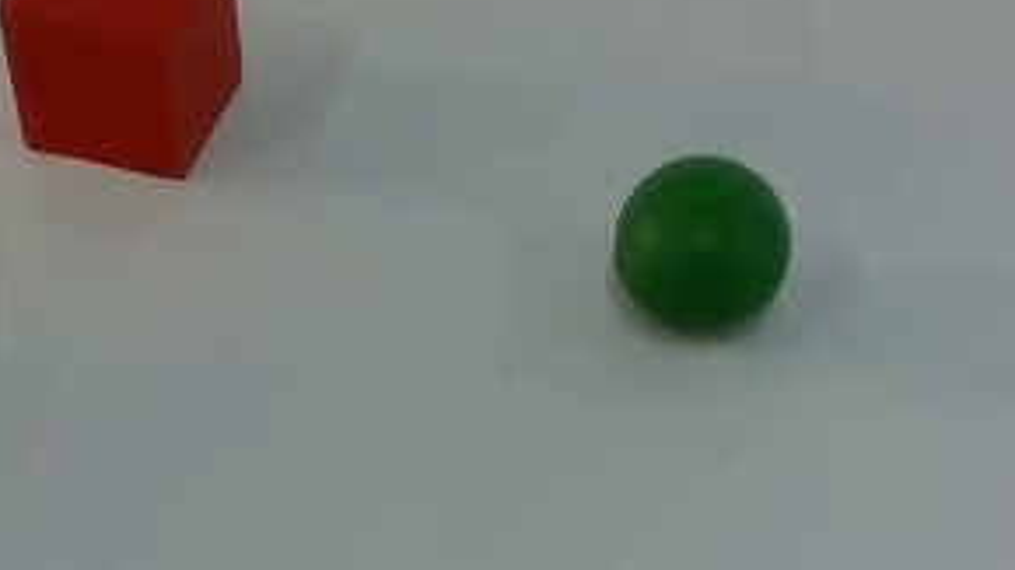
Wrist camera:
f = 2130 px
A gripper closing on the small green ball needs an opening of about 4.2cm.
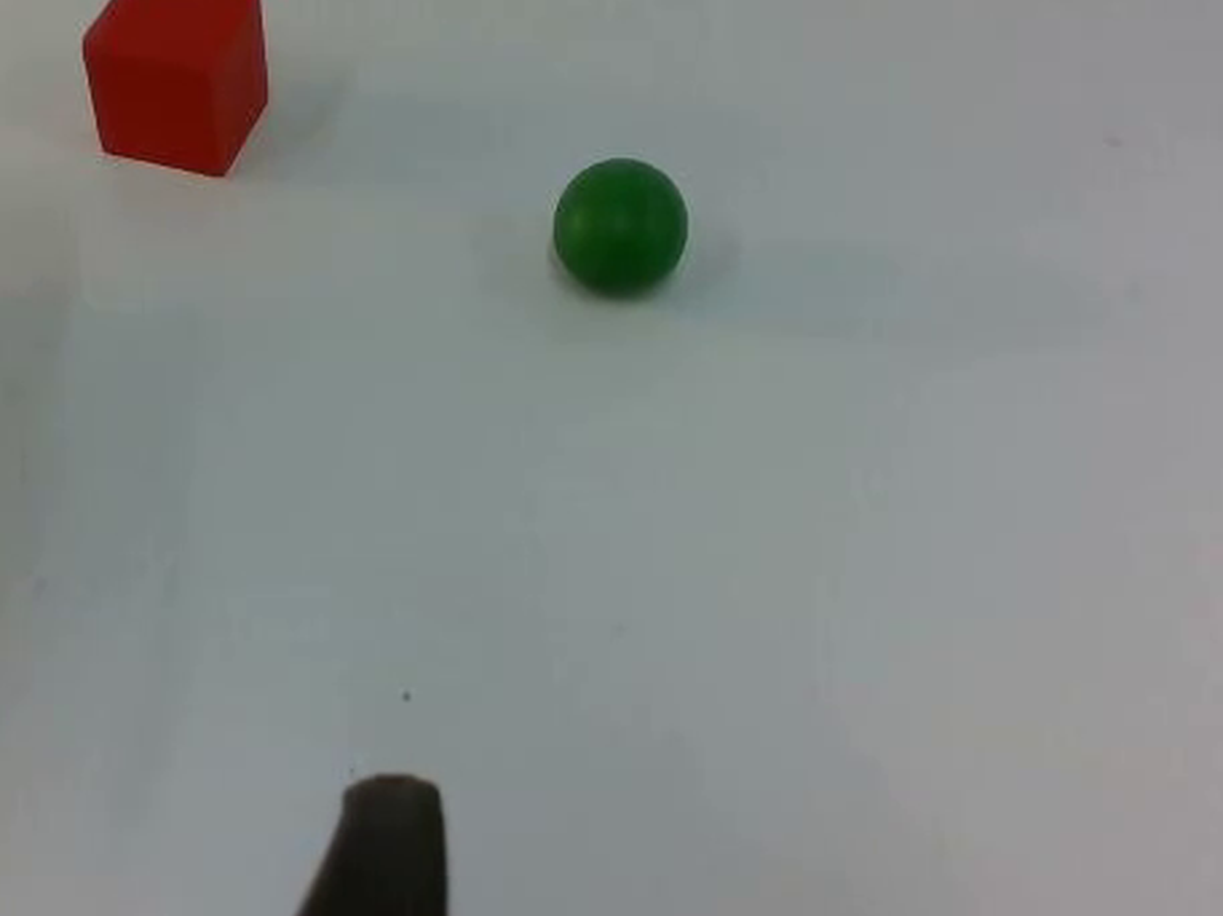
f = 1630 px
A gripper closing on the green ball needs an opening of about 4.3cm.
